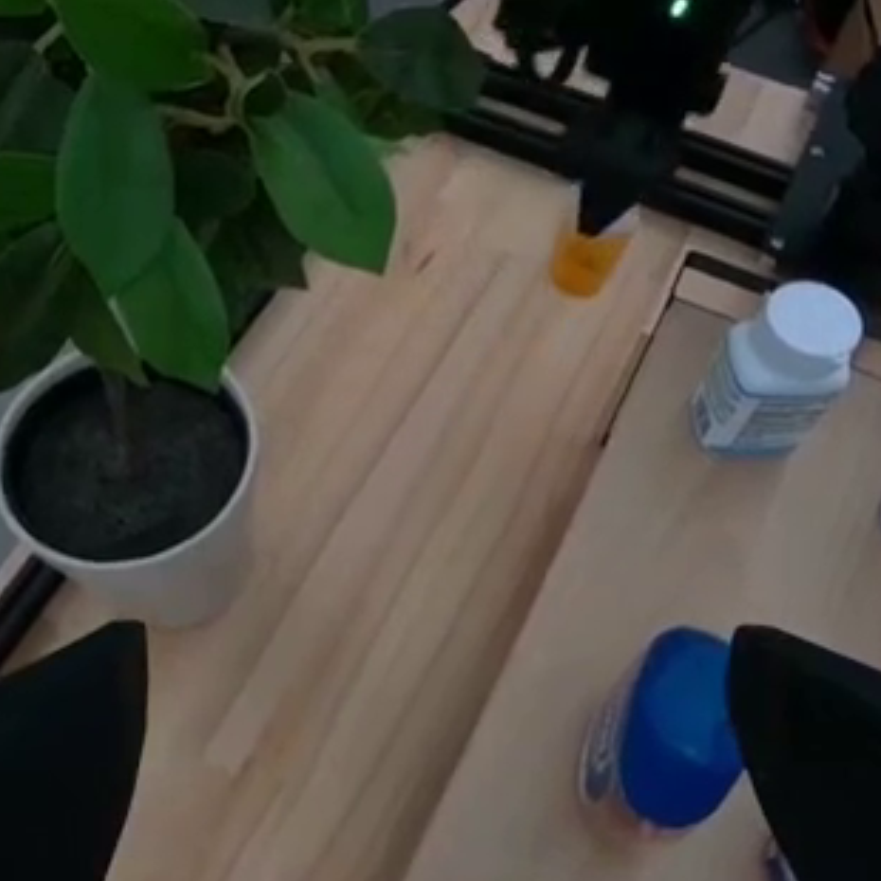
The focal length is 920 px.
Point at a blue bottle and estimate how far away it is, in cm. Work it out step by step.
Position in the image: (660, 748)
Endpoints: (660, 635), (660, 834)
Apparent size = 834 - 635 = 199 px
Actual size ≈ 6.5 cm
Distance from the camera = focal length * actual size / apparent size = 920 * 6.5 / 199 = 30.1 cm
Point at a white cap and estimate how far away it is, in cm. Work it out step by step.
Position in the image: (805, 331)
Endpoints: (763, 308), (852, 353)
Apparent size = sqrt((852 - 763)^2 + (353 - 308)^2) = 100 px
Actual size ≈ 4.0 cm
Distance from the camera = focal length * actual size / apparent size = 920 * 4.0 / 100 = 36.8 cm
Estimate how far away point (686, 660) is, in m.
0.304
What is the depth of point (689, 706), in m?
0.295
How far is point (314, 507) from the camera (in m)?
0.593
